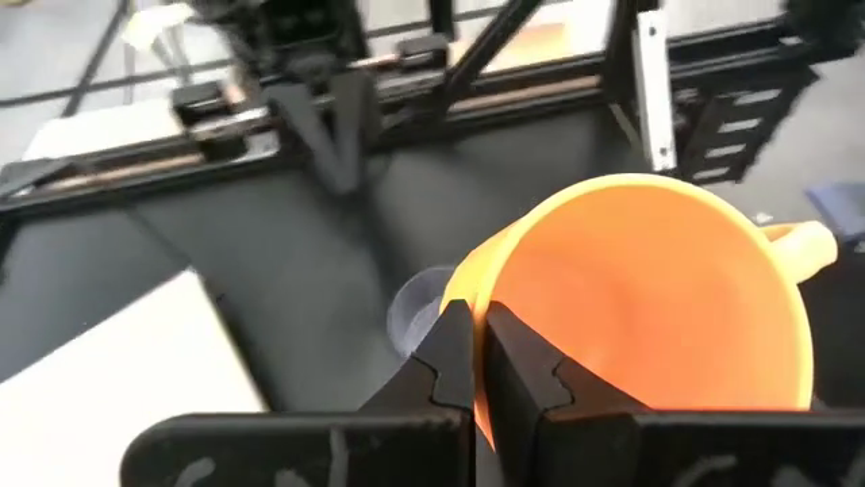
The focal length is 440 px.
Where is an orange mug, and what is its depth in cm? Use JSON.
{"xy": [635, 269], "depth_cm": 14.4}
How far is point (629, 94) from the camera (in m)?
0.478
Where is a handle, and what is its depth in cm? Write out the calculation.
Location: (803, 242)
Edges: (792, 223), (817, 271)
Span in the image = sqrt((817 - 792)**2 + (271 - 223)**2) = 54 px
Actual span ~ 1.6 cm
Depth = focal length * actual span / span in the image = 440 * 1.6 / 54 = 13.0 cm
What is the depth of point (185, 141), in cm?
52.3
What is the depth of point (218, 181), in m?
0.497
